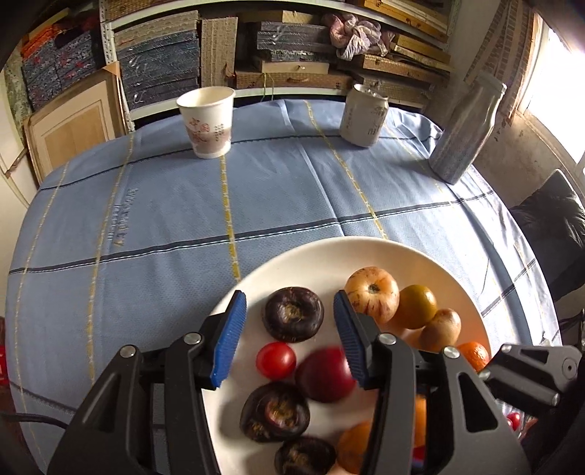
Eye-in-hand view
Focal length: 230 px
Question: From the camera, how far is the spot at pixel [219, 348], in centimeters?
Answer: approximately 7.5 centimeters

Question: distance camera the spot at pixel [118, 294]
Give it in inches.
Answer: approximately 6.4 inches

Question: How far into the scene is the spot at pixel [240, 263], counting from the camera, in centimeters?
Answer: approximately 19.6 centimeters

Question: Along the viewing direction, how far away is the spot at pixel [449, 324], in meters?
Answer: approximately 0.129 meters

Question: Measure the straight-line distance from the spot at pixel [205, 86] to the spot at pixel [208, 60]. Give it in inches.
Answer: approximately 5.7 inches

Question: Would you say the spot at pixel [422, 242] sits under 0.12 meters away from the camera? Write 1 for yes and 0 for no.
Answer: 0

